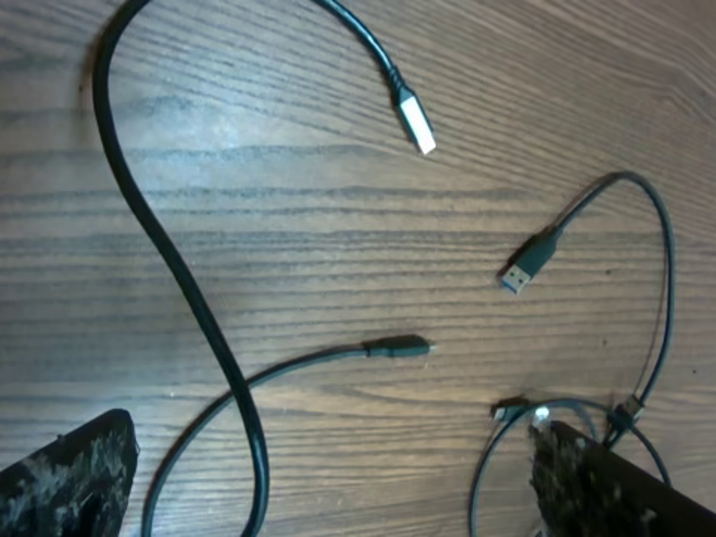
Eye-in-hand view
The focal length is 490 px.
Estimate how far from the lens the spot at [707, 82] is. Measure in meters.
0.337 meters.

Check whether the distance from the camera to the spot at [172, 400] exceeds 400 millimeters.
no

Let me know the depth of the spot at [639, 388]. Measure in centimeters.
It's about 37.8 centimeters away.

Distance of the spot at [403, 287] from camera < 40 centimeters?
yes

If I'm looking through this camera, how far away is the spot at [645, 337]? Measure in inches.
Looks like 14.4 inches.

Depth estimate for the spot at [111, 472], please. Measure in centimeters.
Somewhere near 8.4 centimeters.

